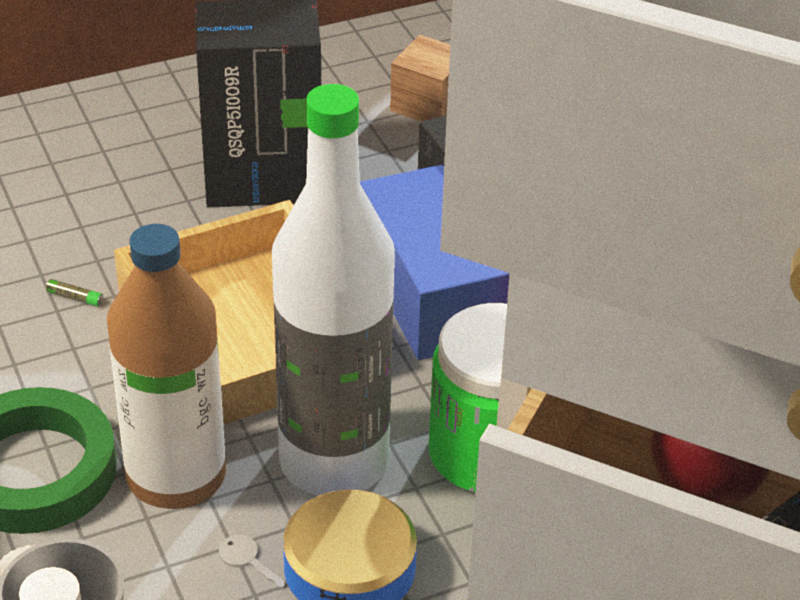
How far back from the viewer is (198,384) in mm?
1108

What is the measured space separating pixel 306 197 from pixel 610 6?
485 millimetres

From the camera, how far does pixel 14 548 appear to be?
114.5cm

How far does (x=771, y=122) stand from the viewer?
0.579 meters

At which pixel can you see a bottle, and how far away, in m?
(333,313), 1.071 m

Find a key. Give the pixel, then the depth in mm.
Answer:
(245, 556), 1141 mm

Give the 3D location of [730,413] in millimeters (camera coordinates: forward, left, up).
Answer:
(786, -148, -51)

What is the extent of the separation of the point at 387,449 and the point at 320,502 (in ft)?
0.257

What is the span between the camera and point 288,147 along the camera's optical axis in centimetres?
137.5

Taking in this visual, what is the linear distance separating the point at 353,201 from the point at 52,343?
0.344 meters

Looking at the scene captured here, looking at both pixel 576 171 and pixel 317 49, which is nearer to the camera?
pixel 576 171

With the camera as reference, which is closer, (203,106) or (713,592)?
(713,592)

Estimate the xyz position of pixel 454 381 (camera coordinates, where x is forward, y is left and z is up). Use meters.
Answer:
(1.133, -0.035, -0.053)

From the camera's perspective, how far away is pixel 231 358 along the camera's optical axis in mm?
1277

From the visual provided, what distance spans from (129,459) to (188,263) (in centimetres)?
22.5

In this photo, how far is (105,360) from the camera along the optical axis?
1277 mm

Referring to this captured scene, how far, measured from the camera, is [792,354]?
636mm

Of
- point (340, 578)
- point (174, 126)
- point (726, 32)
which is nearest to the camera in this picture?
point (726, 32)

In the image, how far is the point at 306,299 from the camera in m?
1.068
